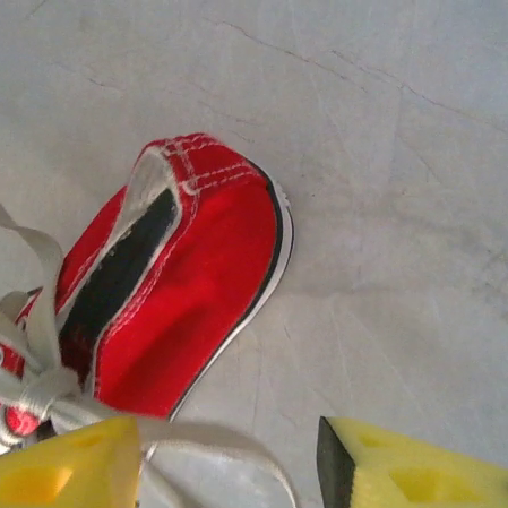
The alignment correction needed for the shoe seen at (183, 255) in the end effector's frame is one centimetre left and two centimetres up.
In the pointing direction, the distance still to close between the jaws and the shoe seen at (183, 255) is five centimetres.
